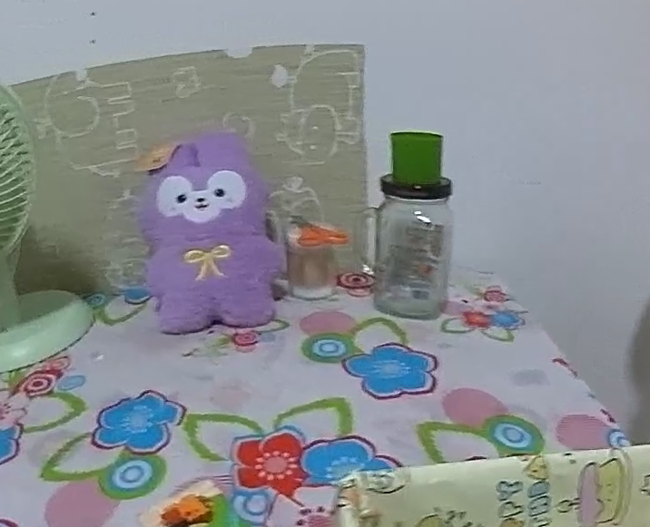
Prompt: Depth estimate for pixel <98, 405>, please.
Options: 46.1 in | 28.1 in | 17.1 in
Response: 17.1 in

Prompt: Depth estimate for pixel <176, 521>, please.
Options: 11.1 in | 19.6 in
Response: 11.1 in

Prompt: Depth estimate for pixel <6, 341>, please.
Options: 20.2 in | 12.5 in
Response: 20.2 in

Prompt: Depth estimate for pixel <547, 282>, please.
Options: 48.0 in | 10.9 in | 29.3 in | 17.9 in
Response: 29.3 in

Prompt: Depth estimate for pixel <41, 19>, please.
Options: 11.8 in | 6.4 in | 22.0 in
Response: 22.0 in

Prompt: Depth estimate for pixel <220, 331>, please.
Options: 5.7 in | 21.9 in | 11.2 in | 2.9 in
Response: 21.9 in

